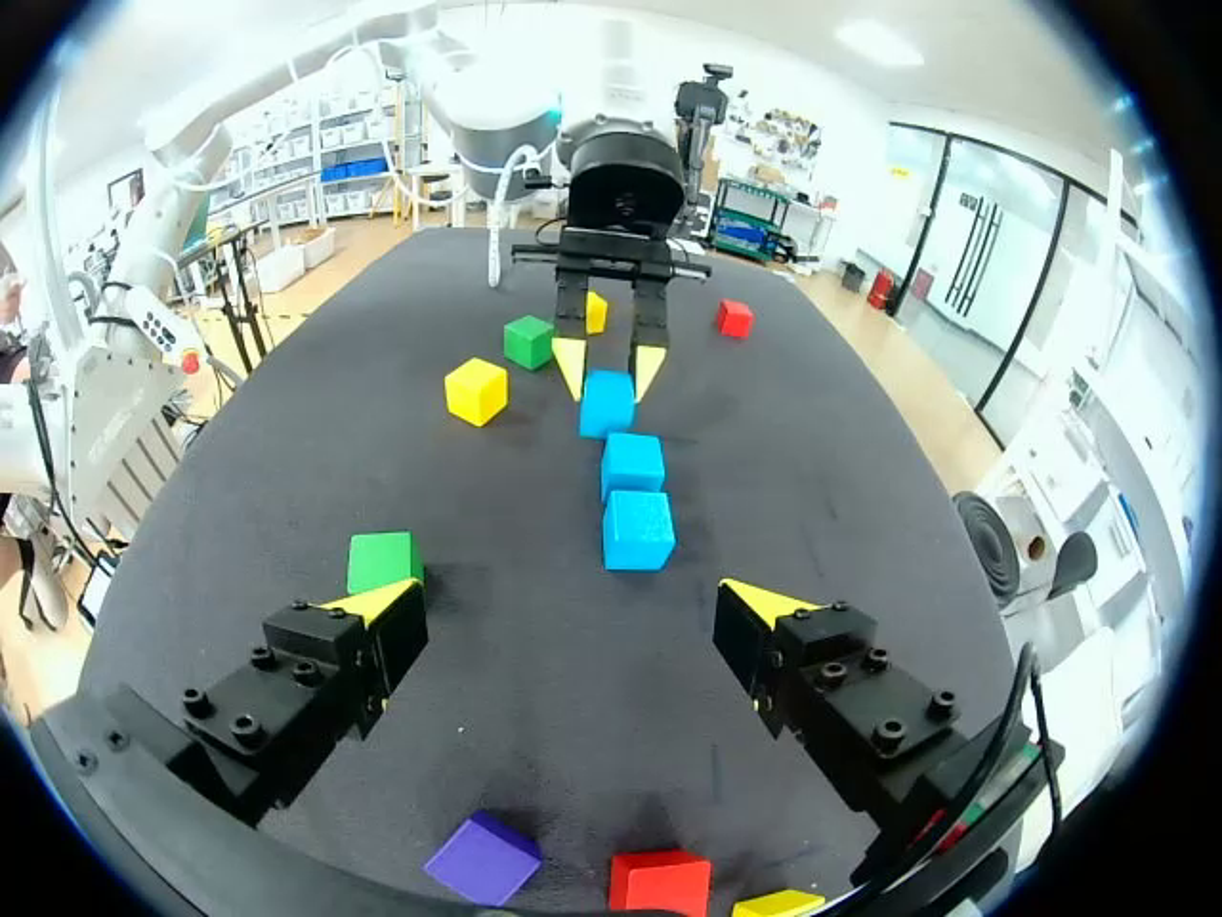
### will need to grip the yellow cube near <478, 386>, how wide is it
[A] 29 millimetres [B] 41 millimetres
B

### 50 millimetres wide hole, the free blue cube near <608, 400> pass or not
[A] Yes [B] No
A

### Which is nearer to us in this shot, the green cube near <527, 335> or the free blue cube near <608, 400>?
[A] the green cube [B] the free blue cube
B

